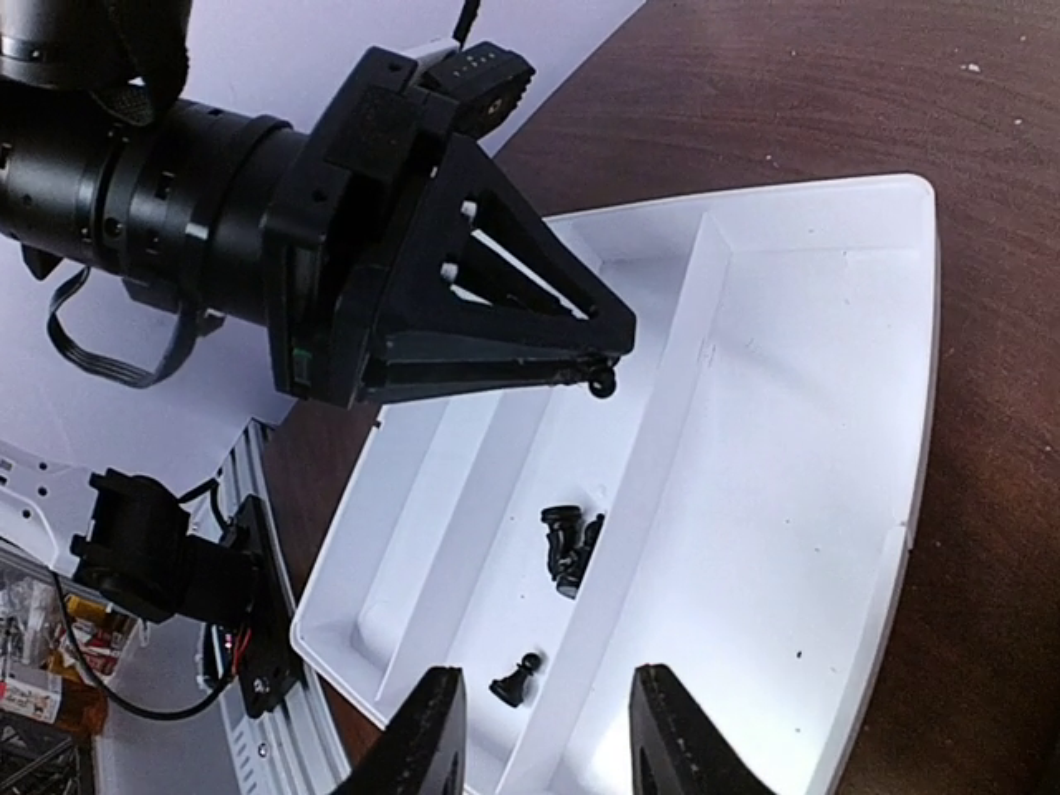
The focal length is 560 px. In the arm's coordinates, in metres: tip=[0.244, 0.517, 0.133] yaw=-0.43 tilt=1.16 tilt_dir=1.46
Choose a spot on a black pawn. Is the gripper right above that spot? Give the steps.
Black pawn: at (509, 688)
Spot straight below the gripper: (743, 708)
Offset right in the image ≈ -0.094 m
Offset up in the image ≈ 0.017 m
Image right, in the arm's axes = (cos(yaw), sin(yaw)) = (cos(-0.43), sin(-0.43)) = (0.909, -0.417)
Image up, in the arm's axes = (-sin(yaw), cos(yaw)) = (0.417, 0.909)
Move = offset right × image right + offset up × image up = -0.094 × (0.909, -0.417) + 0.017 × (0.417, 0.909) = (-0.078, 0.055) m
Target = tip + move = (0.244, 0.517) + (-0.078, 0.055) = (0.166, 0.572) m
Distance to move = √((-0.078)² + 0.055²) = 0.095 m
Lined up (within 0.02 m)? 0.095 ≥ 0.02, so no
